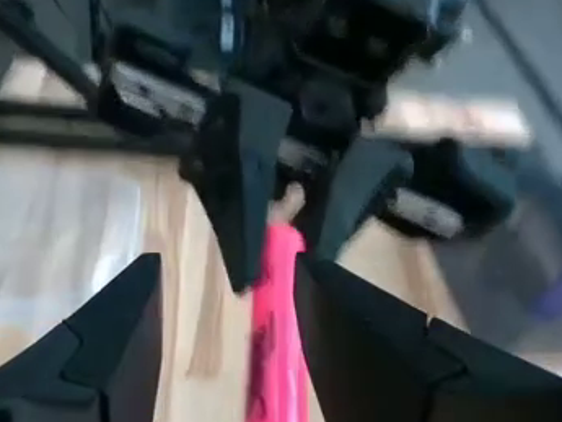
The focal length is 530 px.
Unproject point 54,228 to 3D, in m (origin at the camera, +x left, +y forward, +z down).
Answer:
(0.246, 0.547, 0.020)

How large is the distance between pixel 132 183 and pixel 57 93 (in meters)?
0.200

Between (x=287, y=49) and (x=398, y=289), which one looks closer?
(x=287, y=49)

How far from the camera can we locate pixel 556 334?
53.7 centimetres

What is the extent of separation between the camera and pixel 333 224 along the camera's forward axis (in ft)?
0.650

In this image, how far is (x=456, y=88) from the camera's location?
2.512 m

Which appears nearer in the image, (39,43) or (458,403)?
(458,403)

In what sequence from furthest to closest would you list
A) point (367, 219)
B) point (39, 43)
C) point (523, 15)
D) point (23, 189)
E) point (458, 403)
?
point (523, 15)
point (23, 189)
point (39, 43)
point (367, 219)
point (458, 403)

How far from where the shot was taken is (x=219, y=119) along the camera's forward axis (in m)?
0.211

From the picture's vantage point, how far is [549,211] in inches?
25.45

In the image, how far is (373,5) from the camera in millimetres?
200

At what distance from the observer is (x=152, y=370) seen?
0.085 metres

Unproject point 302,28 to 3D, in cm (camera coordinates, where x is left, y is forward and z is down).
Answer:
(-0.8, 22.1, -7.6)

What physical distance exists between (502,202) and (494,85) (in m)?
2.562

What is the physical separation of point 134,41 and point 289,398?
0.148 metres

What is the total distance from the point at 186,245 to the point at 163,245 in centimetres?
2.5

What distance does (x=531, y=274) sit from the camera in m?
0.595

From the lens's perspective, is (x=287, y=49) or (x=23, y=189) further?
(x=23, y=189)

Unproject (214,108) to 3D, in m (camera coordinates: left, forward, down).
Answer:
(0.027, 0.211, -0.041)

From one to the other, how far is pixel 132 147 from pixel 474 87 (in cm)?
222.9

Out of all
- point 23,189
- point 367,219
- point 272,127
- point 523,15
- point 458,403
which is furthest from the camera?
point 523,15

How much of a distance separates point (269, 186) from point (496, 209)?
0.109m

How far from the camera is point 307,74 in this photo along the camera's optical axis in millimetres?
231
